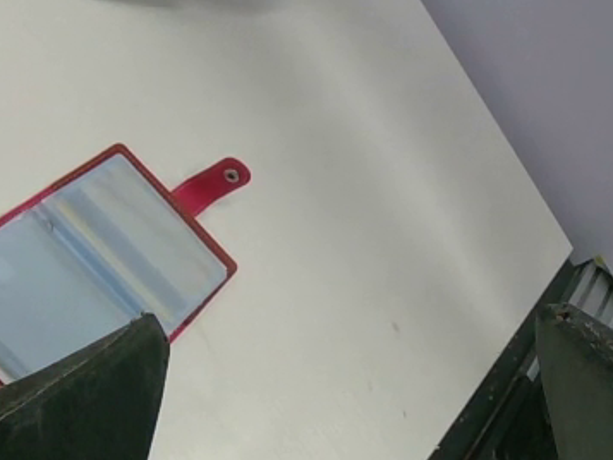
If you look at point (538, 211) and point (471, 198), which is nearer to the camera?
point (471, 198)

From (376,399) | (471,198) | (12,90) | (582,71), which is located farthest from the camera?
(582,71)

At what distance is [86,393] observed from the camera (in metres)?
0.112

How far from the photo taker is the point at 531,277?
2.294 ft

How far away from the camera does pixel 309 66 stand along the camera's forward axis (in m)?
0.589

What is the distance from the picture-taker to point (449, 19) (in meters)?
0.836

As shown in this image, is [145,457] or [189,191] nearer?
[145,457]

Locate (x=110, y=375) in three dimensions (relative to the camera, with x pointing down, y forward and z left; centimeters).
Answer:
(2.5, 12.1, 3.4)

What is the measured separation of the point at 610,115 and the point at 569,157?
0.232ft

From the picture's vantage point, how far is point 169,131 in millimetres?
445

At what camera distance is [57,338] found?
1.076ft

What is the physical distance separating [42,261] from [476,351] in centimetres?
36.8

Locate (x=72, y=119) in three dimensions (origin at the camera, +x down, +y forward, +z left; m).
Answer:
(-0.063, 0.401, 0.133)

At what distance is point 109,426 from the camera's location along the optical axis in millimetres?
120

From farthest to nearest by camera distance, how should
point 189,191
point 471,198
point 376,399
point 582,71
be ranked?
point 582,71 → point 471,198 → point 376,399 → point 189,191

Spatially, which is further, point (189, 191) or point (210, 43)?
point (210, 43)

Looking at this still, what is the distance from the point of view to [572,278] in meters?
0.769

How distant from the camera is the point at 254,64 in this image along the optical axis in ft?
1.769

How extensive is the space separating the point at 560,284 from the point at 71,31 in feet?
1.859

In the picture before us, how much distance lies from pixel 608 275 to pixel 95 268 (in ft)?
2.211

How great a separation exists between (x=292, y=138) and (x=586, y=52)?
0.429 m

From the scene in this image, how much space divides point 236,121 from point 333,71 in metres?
0.155

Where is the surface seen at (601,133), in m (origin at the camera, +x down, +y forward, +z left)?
(-0.117, 0.775, -0.355)
